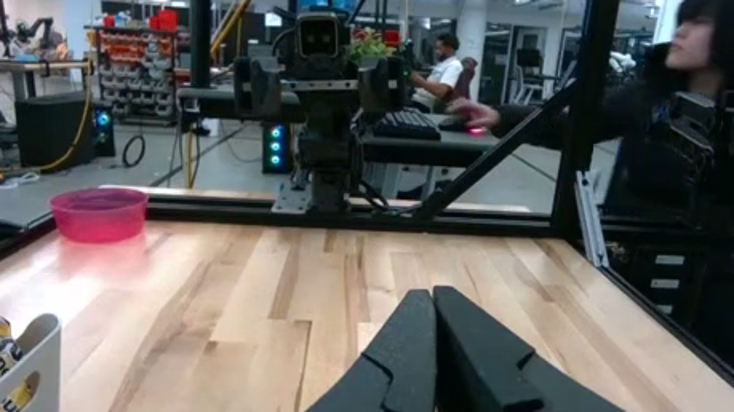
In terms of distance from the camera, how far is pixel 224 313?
0.503 meters

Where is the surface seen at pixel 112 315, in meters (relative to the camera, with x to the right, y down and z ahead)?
(-0.239, 0.103, 0.488)

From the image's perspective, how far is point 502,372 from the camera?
0.222 ft

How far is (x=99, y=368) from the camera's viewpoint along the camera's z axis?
16.07 inches

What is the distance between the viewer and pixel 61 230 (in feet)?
2.215

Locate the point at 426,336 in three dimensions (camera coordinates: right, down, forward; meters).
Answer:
(0.009, 0.020, 0.080)

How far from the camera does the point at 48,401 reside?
30.9cm

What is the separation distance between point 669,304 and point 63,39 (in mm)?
5266

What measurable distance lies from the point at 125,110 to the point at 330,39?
5.107m

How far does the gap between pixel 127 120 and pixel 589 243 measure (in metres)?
5.282

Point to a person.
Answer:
(694,47)

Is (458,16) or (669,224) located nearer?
(669,224)

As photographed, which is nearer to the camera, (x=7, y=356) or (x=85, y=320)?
(x=7, y=356)

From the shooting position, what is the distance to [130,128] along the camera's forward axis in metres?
5.287

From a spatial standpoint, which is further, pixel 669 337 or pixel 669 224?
pixel 669 224

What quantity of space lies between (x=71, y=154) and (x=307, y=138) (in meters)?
4.170

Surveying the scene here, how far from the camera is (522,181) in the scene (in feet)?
11.704

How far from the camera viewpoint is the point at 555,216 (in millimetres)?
780
